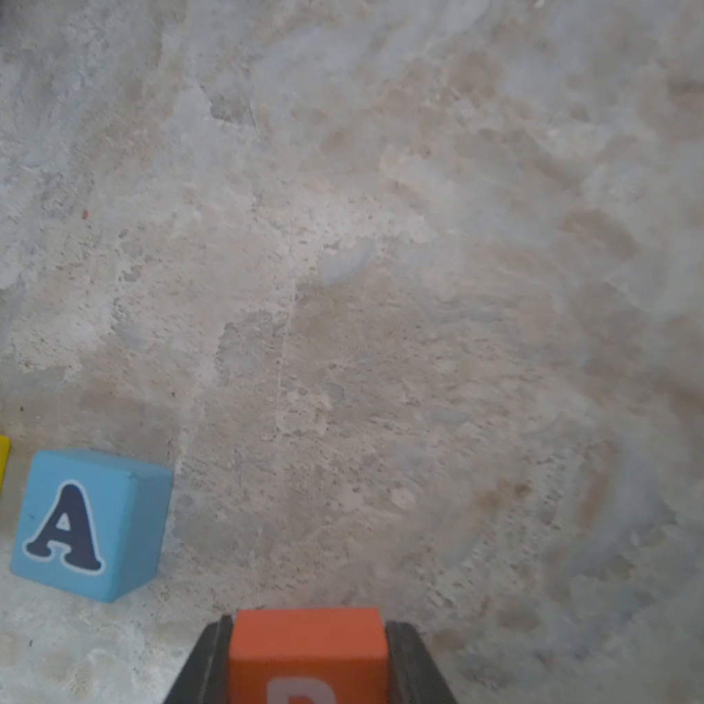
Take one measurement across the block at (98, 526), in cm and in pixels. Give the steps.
True size ≈ 3.5 cm
Edge pixels: (21, 509), (161, 540)
Size in the image = √((161 − 21)² + (540 − 509)²) = 143 px
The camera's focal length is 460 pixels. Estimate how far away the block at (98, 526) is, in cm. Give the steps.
Distance = focal length × true size ÷ size in the image = 460 × 3.5 ÷ 143 = 11.3 cm
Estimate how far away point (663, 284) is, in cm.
10.7
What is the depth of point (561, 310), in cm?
11.1
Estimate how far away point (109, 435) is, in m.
0.135
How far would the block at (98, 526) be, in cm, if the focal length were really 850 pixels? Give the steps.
Distance = focal length × true size ÷ size in the image = 850 × 3.5 ÷ 143 = 20.8 cm
